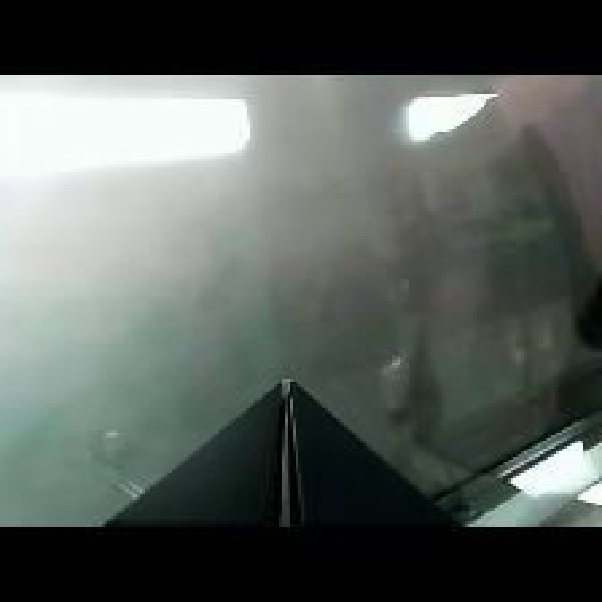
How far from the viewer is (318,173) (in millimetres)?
456

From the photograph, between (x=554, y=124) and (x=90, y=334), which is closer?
(x=90, y=334)

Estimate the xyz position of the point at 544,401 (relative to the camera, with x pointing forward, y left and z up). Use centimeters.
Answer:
(60.6, -24.8, -8.5)

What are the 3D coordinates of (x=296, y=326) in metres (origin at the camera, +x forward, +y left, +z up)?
(0.450, -0.011, -0.010)

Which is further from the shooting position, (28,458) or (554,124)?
(554,124)

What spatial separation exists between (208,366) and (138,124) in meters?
0.154

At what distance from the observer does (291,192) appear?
17.47 inches

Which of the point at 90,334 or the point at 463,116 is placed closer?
the point at 90,334

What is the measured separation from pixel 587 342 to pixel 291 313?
1.171ft

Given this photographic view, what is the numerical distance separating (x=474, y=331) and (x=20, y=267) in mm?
369

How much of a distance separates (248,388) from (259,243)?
0.318 ft

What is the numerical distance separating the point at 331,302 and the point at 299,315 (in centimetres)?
3.0

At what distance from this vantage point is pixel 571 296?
62.5 cm

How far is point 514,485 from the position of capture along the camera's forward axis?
583 mm

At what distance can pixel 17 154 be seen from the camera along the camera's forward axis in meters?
0.346

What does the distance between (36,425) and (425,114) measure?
1.209 ft

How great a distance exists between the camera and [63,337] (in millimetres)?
362

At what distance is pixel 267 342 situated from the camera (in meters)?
0.436

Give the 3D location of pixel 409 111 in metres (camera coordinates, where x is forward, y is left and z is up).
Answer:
(0.503, -0.101, 0.156)

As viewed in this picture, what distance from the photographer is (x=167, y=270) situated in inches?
15.56

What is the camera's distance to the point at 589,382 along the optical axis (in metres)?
0.645
